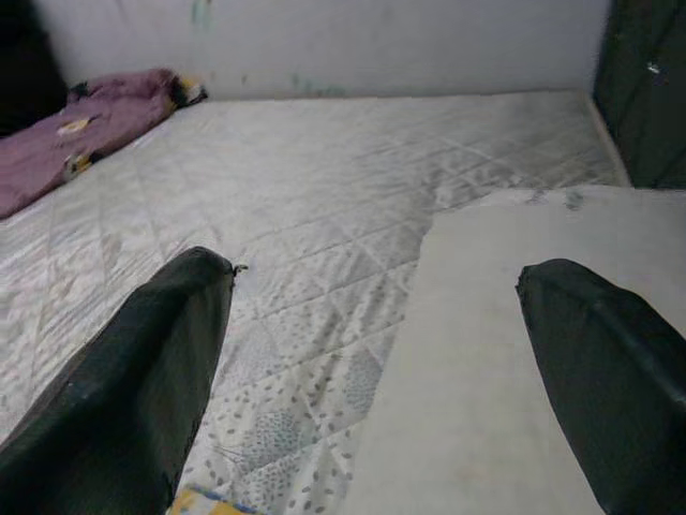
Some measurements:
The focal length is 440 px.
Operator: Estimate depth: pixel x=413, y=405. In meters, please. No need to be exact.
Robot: 0.32 m
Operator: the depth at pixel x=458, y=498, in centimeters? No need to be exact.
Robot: 24 cm
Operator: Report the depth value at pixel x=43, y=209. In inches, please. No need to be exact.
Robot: 38 in
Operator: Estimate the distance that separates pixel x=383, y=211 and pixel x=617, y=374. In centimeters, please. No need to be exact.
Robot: 72 cm
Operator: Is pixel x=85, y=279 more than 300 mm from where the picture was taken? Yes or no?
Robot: Yes
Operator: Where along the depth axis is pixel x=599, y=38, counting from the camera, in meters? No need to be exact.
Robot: 1.06 m
